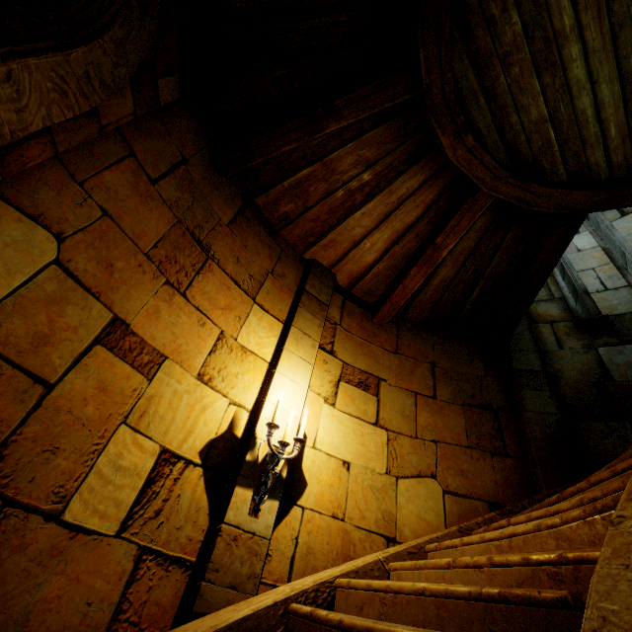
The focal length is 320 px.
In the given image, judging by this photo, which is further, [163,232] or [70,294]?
[163,232]

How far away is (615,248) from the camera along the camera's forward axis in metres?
6.30

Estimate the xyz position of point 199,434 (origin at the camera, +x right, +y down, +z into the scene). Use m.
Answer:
(-1.05, 1.07, 2.87)

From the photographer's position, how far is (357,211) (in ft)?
14.5

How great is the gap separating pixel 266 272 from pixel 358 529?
324 cm

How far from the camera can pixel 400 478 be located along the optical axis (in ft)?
12.4

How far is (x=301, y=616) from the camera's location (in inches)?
85.7

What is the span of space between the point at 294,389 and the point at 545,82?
12.7 feet

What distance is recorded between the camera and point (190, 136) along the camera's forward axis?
142 inches

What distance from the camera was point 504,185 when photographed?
3.39 metres

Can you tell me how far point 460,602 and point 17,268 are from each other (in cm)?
324

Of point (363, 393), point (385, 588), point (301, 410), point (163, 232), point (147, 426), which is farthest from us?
point (363, 393)

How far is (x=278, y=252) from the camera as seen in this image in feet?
15.6

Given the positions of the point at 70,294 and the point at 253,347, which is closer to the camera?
the point at 70,294

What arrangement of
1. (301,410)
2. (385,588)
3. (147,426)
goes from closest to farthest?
(385,588) < (147,426) < (301,410)

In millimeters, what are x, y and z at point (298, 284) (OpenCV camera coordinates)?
(-260, -468, 4754)

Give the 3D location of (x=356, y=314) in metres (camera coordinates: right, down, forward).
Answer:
(0.68, -0.02, 5.25)

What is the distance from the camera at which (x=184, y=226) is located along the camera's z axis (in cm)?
336

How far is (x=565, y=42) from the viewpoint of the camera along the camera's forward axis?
270cm

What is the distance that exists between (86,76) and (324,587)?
4.22m

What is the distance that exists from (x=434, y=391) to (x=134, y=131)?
4.82m

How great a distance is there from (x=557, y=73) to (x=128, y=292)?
4252mm
